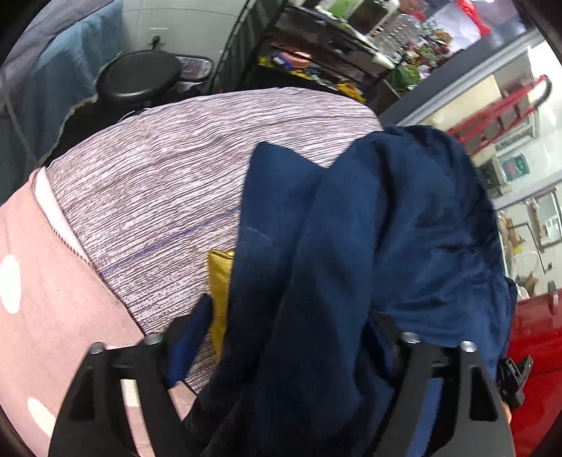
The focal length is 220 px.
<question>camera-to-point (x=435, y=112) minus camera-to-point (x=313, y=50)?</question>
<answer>approximately 75.0 centimeters</answer>
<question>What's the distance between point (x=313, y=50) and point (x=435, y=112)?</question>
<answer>approximately 138.6 centimeters</answer>
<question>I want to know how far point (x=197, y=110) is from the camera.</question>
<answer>approximately 23.7 centimeters</answer>
